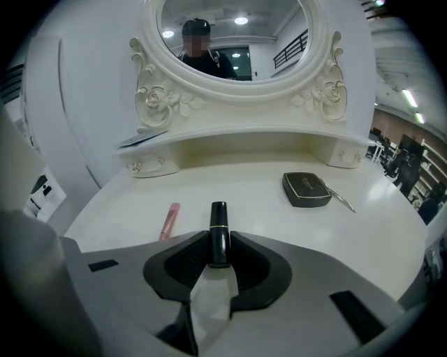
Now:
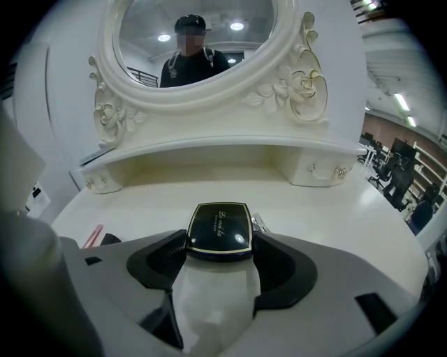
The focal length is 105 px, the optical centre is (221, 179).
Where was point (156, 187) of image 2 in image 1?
[223, 167]
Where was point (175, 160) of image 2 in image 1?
[229, 145]
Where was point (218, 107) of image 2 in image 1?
[273, 103]
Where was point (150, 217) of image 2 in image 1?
[238, 189]
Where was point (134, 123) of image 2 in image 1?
[189, 108]
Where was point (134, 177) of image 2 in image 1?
[186, 161]
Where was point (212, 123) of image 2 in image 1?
[266, 116]
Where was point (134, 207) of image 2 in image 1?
[210, 183]
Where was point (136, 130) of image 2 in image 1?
[190, 115]
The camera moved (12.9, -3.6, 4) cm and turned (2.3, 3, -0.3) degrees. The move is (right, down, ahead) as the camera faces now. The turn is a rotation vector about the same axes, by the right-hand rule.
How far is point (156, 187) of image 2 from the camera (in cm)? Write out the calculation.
In image 1: (223, 167)
Lens distortion: too large to triangulate
Estimated depth ≈ 20.4 cm
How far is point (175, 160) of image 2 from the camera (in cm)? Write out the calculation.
In image 1: (229, 145)
Lens distortion: small
Without the rotation = (229, 145) rotated by (-2.3, -3, 0.3) degrees = (224, 150)
Parallax in x = 224 − 175 = 49 px
Pixels from centre = 224 − 221 = 3 px
Depth = (focal length × move right − pixels from centre × move ahead) / parallax = (105 × 12.9 − 3 × 4) / 49 = (1354.5 − 12) / 49 = 1342.5 / 49 = 27.4 cm
